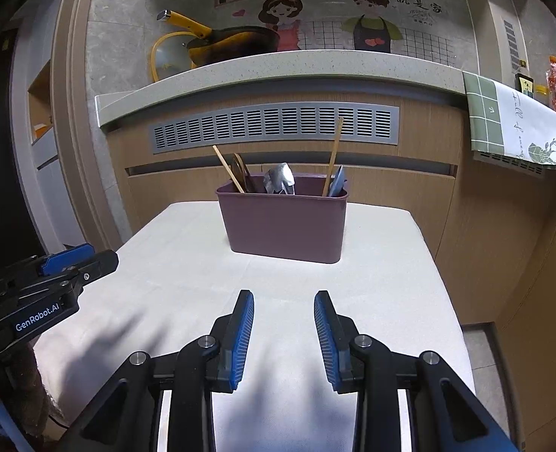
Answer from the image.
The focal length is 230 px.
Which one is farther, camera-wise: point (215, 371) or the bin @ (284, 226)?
The bin @ (284, 226) is deeper.
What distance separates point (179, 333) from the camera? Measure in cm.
23.6 cm.
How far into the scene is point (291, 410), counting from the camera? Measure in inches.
It's roughly 6.1 in from the lens.
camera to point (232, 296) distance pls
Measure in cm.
Around 28.8 cm.
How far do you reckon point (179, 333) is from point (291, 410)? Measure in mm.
Estimated: 155 mm.
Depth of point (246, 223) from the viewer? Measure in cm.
33.9 cm or so.
